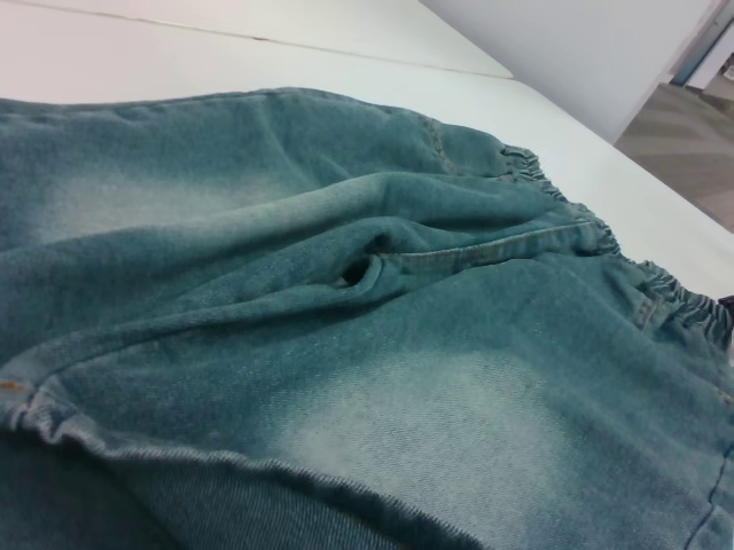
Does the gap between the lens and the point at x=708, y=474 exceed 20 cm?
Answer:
Yes
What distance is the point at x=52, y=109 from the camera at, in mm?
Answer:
334 mm
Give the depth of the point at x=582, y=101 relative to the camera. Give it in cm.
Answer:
93 cm
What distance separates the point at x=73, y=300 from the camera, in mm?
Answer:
239 mm
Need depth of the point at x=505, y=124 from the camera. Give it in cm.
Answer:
71 cm
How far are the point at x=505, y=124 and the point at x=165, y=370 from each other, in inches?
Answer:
22 in
